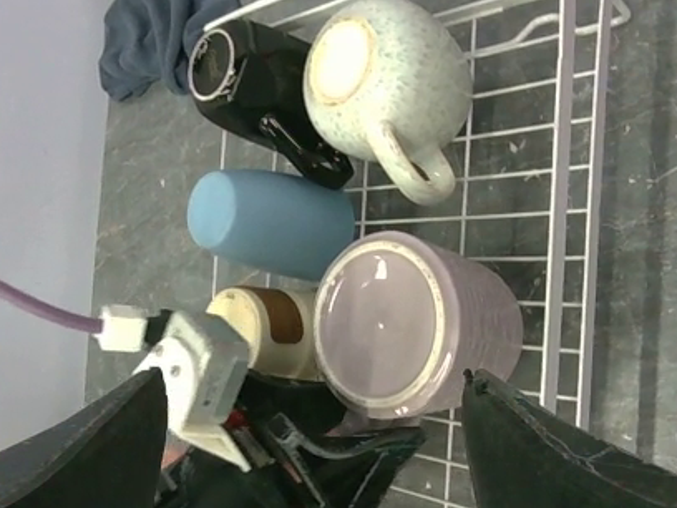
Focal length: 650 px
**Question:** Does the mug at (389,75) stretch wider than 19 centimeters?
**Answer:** No

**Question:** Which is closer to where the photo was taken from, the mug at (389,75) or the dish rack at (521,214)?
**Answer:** The mug

